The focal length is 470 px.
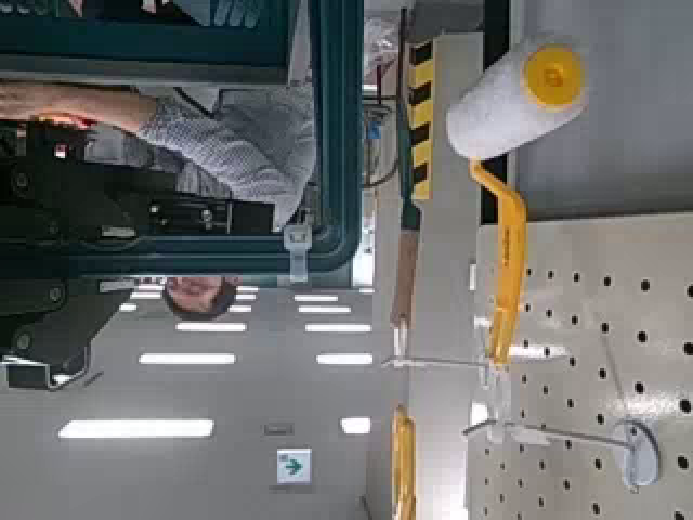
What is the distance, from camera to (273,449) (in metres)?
3.137

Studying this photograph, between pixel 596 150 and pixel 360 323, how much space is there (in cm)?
347.9

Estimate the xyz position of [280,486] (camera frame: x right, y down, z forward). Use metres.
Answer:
(-0.431, 1.473, 3.003)

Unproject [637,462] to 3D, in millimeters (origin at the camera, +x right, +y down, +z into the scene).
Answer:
(163, 114, 268)

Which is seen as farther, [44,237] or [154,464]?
[154,464]

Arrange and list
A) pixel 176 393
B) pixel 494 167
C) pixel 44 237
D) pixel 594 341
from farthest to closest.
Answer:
pixel 176 393 → pixel 494 167 → pixel 594 341 → pixel 44 237

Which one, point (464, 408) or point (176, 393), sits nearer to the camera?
point (464, 408)

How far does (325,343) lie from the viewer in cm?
364.6

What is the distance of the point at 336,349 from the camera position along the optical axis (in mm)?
3627

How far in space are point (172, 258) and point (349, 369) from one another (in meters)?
3.513

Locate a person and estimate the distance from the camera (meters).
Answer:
(230,141), 0.999 meters

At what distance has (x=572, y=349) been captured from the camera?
1.078 feet

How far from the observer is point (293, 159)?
1210 millimetres

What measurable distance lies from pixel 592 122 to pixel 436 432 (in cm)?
180.7

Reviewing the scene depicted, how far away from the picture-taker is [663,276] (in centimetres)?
25.8

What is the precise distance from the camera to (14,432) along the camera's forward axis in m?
3.041

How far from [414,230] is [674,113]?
0.662ft

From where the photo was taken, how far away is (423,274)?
2.061 meters
